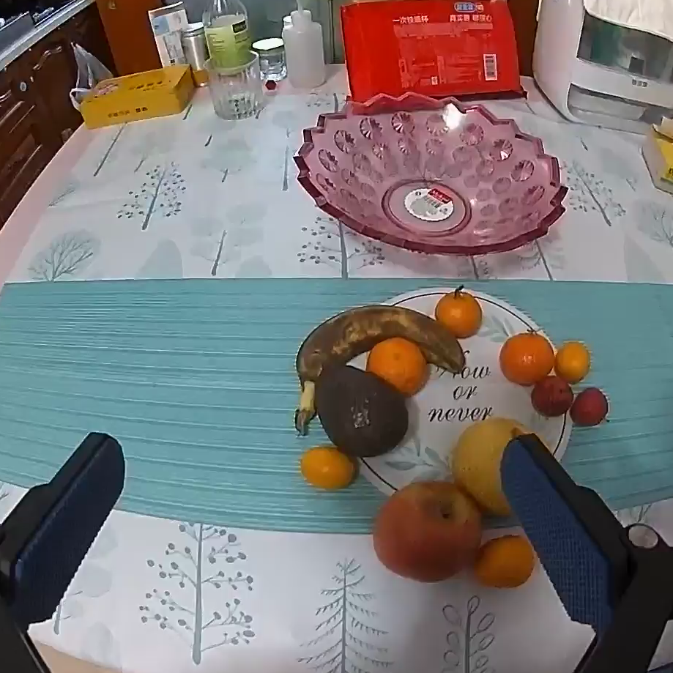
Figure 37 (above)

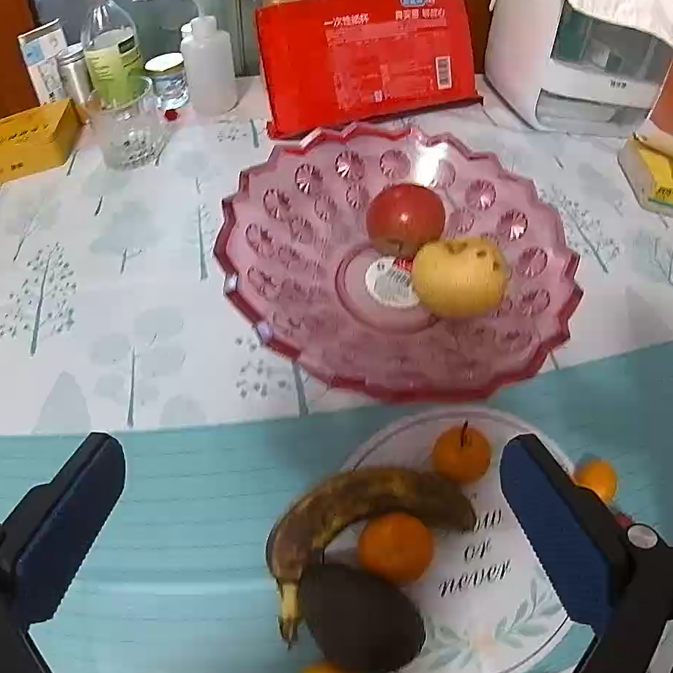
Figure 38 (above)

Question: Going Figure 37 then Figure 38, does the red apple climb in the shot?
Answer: Yes

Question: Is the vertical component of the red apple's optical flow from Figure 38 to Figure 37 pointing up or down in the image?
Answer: Down

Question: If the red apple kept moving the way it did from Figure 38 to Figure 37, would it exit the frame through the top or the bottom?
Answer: The bottom

